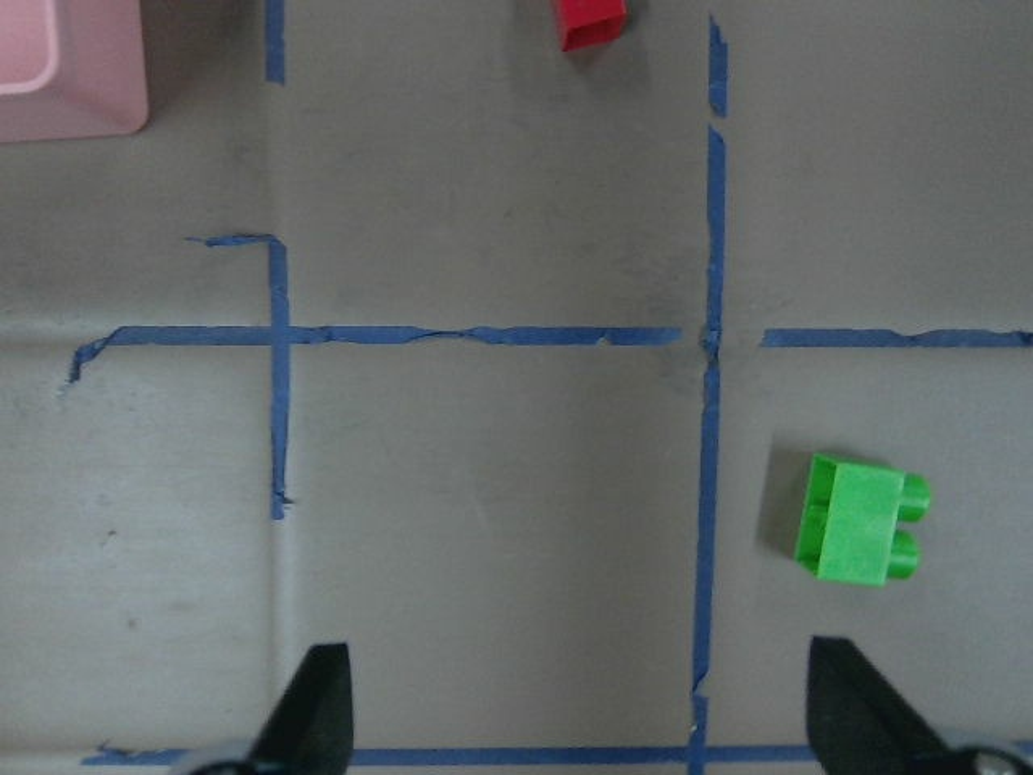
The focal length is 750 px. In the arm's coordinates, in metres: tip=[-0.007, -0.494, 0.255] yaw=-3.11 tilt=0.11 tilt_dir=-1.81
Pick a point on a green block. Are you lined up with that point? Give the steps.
Green block: pixel (851, 541)
Going straight down, the gripper lands at: (530, 488)
Error right in the image ≈ 0.167 m
Error up in the image ≈ -0.028 m
Image right, in the arm's axes = (cos(yaw), sin(yaw)) = (cos(-3.11), sin(-3.11)) = (-1.000, -0.032)
Image up, in the arm's axes = (-sin(yaw), cos(yaw)) = (0.032, -1.000)
Move = error right · image right + error up · image up = 0.167 · (-1.000, -0.032) + (-0.028) · (0.032, -1.000) = (-0.168, 0.023) m
Goal = tip + move = (-0.007, -0.494) + (-0.168, 0.023) = (-0.175, -0.471) m
Distance to move = √((-0.168)² + 0.023²) = 0.170 m
Lined up (within 0.02 m)? 0.170 ≥ 0.02, so no
